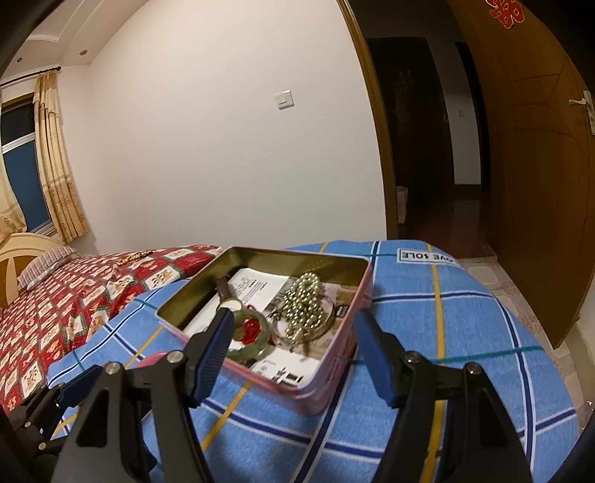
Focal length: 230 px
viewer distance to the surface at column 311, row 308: 21 cm.
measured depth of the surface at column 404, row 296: 22 cm.
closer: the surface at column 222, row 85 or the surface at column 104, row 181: The surface at column 222, row 85.
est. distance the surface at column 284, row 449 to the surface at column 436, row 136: 297 cm.
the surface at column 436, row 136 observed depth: 202 cm.
